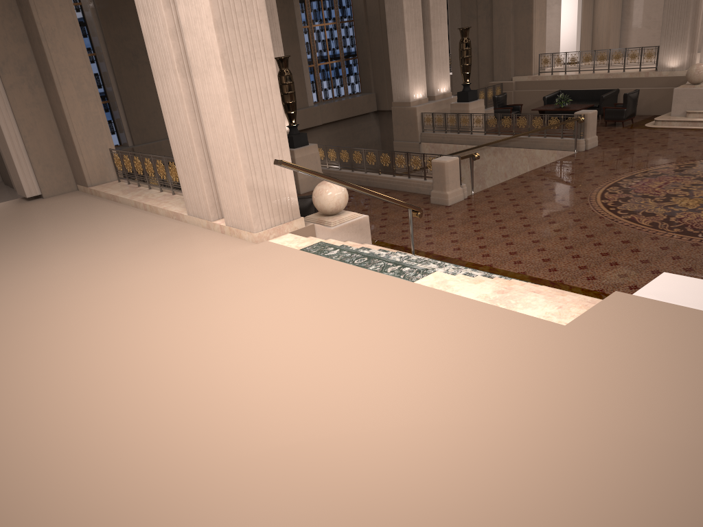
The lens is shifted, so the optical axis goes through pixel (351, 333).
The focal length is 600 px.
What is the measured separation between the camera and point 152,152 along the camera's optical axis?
19.0m

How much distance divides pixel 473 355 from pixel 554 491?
1.45m

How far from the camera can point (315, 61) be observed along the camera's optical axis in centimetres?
2316

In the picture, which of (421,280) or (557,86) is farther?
(557,86)

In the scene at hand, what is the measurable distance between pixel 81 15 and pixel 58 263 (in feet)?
44.9

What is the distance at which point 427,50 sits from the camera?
17.2m

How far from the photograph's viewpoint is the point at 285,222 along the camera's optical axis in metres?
7.55

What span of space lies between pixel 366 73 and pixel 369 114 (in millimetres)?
1620

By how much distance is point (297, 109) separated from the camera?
22448mm

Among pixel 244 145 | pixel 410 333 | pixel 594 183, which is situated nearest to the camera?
pixel 410 333

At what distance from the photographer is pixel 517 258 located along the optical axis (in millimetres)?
8492

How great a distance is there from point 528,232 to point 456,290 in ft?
14.9

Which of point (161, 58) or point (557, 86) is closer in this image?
point (161, 58)

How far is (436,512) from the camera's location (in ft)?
9.86

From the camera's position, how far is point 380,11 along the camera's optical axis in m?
22.8

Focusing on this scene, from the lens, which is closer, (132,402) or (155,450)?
(155,450)

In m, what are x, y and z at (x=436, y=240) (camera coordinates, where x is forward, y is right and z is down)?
(9.59, 1.34, -1.46)

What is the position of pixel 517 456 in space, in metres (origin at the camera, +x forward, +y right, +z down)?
(3.31, 0.91, 0.68)

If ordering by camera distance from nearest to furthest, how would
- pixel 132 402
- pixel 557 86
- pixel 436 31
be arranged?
pixel 132 402, pixel 436 31, pixel 557 86

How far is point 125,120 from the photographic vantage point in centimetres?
1863

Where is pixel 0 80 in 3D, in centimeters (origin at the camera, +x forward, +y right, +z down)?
(1062, -617, -443)

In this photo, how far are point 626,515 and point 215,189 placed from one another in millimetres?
6556

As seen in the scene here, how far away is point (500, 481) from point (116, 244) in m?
6.59
